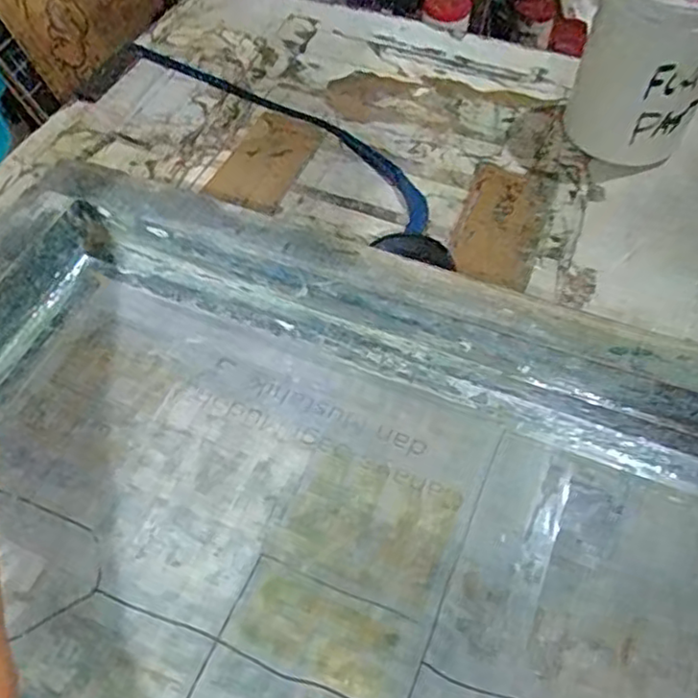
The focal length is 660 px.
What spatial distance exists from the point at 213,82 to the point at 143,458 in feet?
1.313

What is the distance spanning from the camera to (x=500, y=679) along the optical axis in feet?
1.078

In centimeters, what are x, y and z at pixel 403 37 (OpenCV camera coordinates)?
(5.6, -31.6, 66.9)

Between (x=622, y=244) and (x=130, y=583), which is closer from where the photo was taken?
(x=130, y=583)

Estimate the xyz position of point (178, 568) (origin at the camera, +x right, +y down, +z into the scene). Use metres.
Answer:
(-0.094, 0.122, 0.362)

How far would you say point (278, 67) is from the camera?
2.138 feet

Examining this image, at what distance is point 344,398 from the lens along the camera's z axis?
1.359ft

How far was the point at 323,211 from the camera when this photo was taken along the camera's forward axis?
21.24 inches

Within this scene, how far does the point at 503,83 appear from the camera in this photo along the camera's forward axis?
646mm

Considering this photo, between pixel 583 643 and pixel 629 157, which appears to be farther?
pixel 629 157

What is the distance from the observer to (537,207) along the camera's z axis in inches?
21.33

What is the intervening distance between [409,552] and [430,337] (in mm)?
136

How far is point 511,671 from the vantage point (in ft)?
1.087

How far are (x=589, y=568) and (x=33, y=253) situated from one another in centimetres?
39.8

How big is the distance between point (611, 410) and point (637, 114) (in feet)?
0.851

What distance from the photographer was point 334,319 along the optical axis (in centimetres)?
44.6

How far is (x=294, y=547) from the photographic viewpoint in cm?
36.6

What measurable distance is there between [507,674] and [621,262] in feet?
1.035

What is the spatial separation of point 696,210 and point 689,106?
8.7cm

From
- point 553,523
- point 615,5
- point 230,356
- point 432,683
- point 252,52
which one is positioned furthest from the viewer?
point 252,52

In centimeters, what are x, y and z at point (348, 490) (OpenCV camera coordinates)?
(-0.1, 8.3, 38.6)

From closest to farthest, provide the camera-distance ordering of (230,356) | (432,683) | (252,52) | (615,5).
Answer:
(432,683)
(230,356)
(615,5)
(252,52)

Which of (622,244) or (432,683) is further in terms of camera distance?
(622,244)
